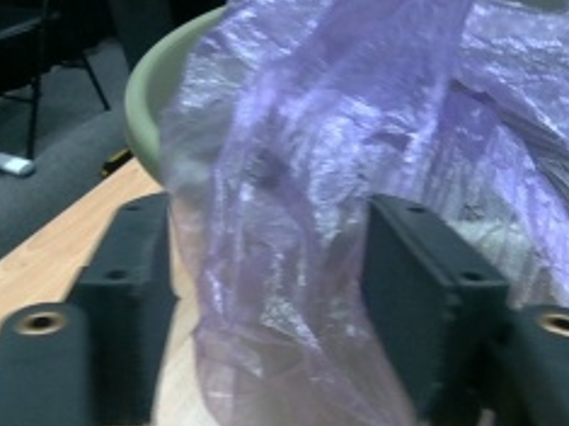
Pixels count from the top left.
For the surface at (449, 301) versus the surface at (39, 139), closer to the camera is the surface at (449, 301).
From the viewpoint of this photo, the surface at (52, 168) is 1.764 meters away.
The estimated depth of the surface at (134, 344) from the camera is 0.078 meters.
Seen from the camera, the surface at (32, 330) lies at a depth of 0.067 meters.
